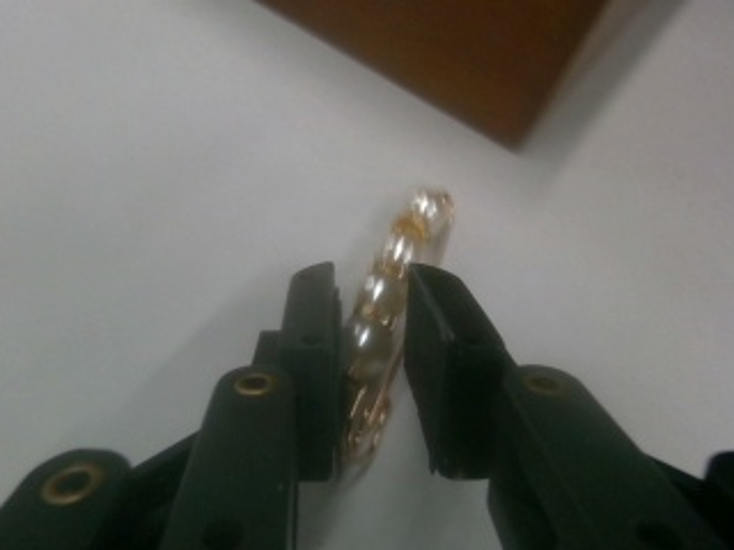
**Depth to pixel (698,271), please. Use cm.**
15 centimeters

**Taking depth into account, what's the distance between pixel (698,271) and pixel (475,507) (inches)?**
4 inches

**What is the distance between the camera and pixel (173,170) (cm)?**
13 centimeters

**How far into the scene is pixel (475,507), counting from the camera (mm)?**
103 millimeters

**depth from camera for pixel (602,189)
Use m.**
0.16 meters

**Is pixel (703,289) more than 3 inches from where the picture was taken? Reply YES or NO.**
YES

